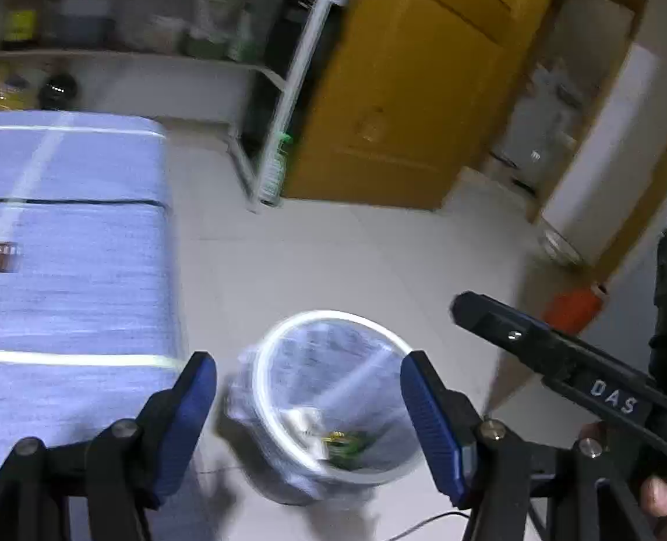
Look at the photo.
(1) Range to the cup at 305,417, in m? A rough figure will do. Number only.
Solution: 0.53
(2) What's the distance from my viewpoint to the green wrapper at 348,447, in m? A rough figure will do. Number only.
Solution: 0.49
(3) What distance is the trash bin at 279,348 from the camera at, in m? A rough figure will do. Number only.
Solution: 0.43
